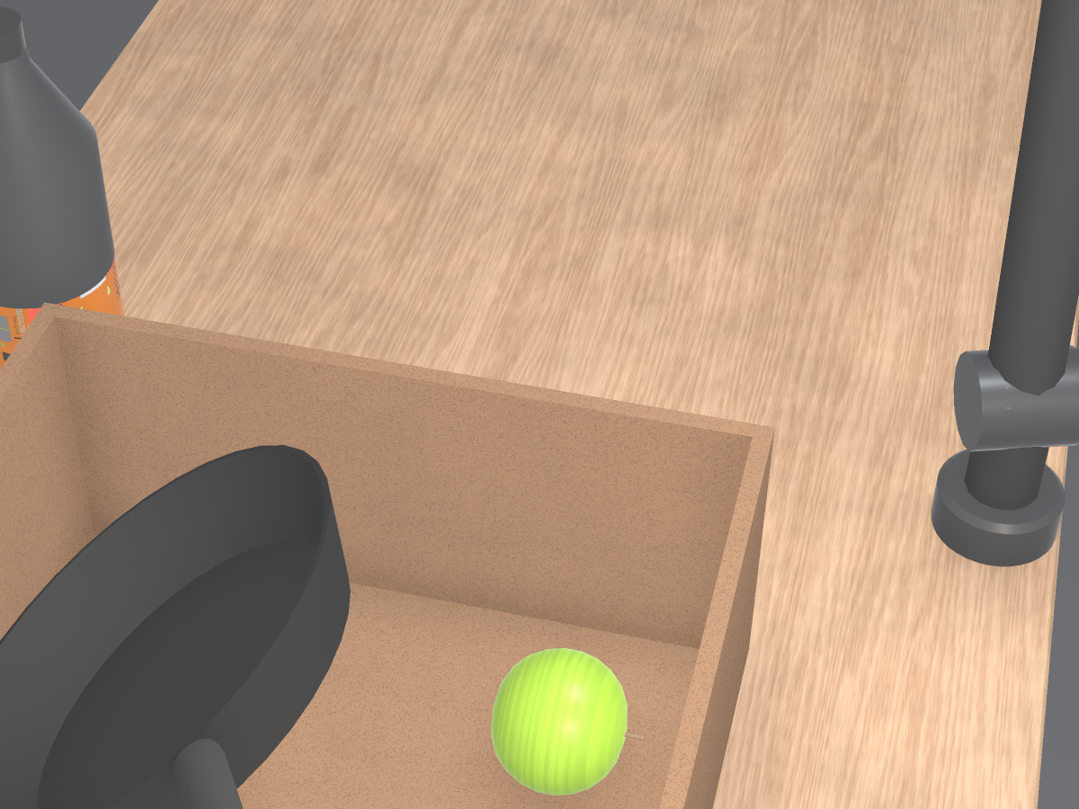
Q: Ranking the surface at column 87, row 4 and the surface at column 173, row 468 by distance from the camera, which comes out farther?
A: the surface at column 87, row 4
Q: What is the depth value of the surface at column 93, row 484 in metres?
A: 1.23 metres
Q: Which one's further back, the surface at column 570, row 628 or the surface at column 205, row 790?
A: the surface at column 570, row 628
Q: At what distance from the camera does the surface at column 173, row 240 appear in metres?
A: 1.47 metres
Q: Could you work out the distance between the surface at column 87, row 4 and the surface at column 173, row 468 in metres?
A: 2.01 metres
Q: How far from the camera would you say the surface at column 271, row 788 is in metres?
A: 1.12 metres
